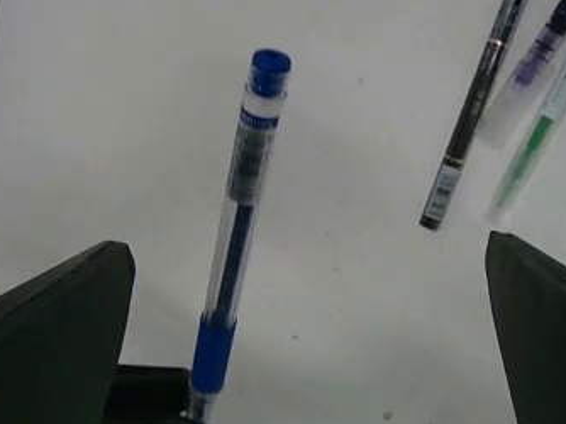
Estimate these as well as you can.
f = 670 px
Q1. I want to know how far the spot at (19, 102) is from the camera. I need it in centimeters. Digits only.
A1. 61.0

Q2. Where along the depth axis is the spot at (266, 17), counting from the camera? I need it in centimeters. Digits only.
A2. 40.4

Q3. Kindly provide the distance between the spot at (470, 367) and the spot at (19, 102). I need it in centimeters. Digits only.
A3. 47.1

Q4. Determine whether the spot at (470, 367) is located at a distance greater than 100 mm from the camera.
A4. Yes

